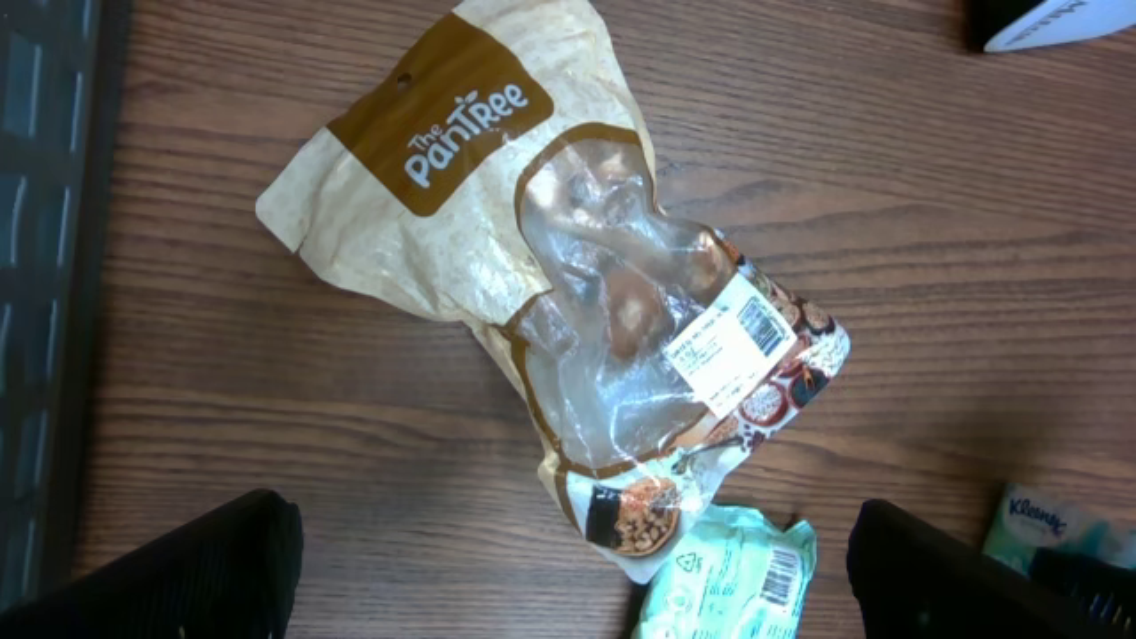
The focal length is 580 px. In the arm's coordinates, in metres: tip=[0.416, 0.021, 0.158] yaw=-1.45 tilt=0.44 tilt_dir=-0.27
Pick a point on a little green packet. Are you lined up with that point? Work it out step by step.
Little green packet: pixel (730, 568)
Going straight down, the gripper lands at: (502, 378)
Error right in the image ≈ 0.101 m
Error up in the image ≈ -0.085 m
Image right, in the arm's axes = (cos(yaw), sin(yaw)) = (cos(-1.45), sin(-1.45)) = (0.121, -0.993)
Image up, in the arm's axes = (-sin(yaw), cos(yaw)) = (0.993, 0.121)
Move = error right × image right + error up × image up = 0.101 × (0.121, -0.993) + (-0.085) × (0.993, 0.121) = (-0.072, -0.111) m
Target = tip + move = (0.416, 0.021) + (-0.072, -0.111) = (0.344, -0.090) m
Length of the move = √((-0.072)² + (-0.111)²) = 0.132 m
Lined up (within 0.02 m)? 0.132 ≥ 0.02, so no
